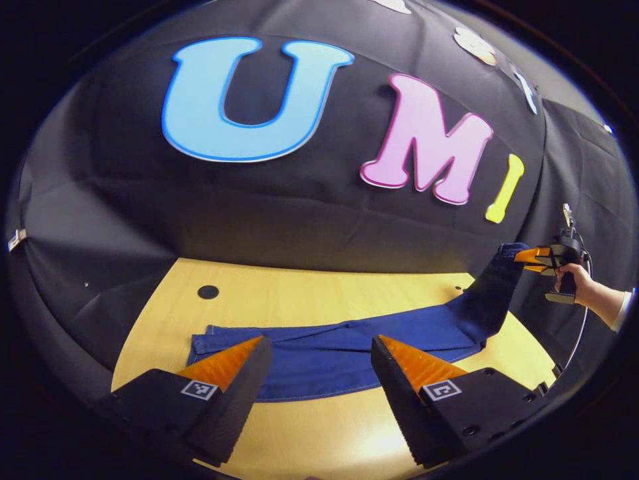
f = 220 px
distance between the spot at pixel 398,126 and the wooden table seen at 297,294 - 47 centimeters
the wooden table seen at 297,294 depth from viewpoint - 49 centimeters
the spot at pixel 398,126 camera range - 34 centimeters
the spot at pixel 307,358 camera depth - 32 centimeters
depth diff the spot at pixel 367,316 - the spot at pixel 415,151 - 8 centimeters
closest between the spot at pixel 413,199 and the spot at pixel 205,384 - the spot at pixel 205,384
